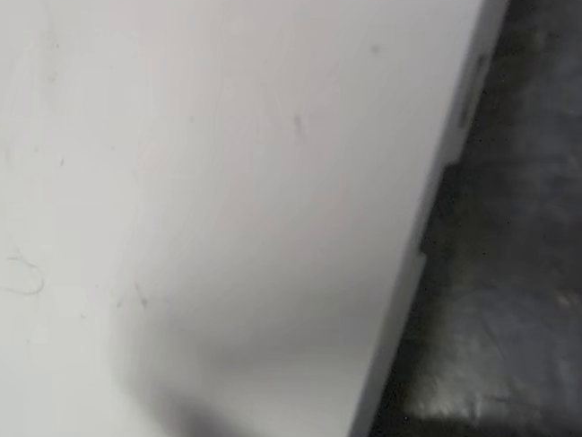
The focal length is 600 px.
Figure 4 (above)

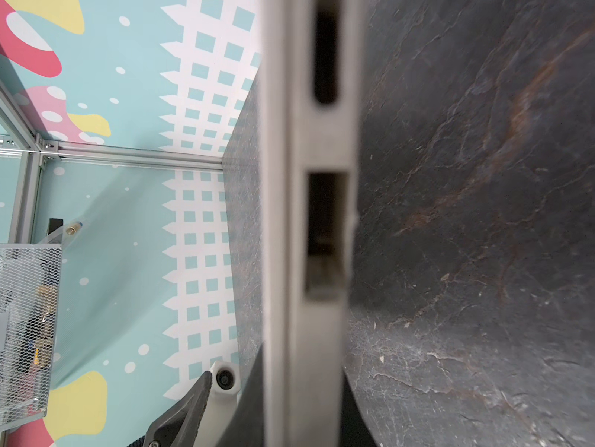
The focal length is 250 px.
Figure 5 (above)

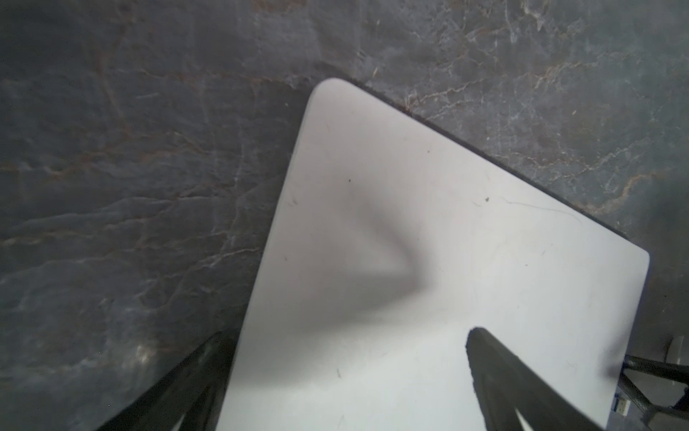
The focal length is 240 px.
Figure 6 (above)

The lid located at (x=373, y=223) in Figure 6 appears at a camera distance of 4 inches.
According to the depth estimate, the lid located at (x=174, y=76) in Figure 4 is 4 inches from the camera.
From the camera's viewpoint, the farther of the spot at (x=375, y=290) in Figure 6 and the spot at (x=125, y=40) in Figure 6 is the spot at (x=375, y=290) in Figure 6.
